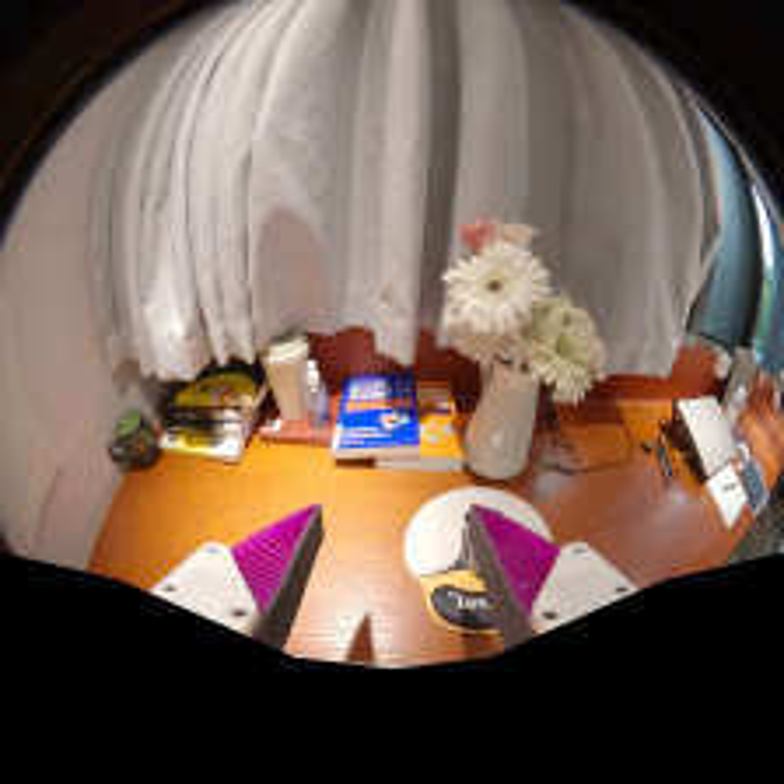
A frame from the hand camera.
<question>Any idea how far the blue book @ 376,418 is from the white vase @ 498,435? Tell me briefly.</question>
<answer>Best guess: 21.6 centimetres.</answer>
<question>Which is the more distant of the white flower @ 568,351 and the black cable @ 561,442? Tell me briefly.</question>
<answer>Farther: the black cable</answer>
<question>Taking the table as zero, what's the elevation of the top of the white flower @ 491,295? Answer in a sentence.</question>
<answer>Its top is 36.4 centimetres up.</answer>
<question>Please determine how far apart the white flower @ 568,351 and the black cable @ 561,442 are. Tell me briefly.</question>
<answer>32.5 centimetres or so.</answer>
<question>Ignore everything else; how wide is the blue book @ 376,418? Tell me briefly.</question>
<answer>About 13.5 centimetres, judging by the image.</answer>
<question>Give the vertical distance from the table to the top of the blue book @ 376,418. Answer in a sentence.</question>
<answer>Its top is 6.2 centimetres up.</answer>
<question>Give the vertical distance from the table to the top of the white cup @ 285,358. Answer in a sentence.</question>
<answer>Its top is 18.8 centimetres up.</answer>
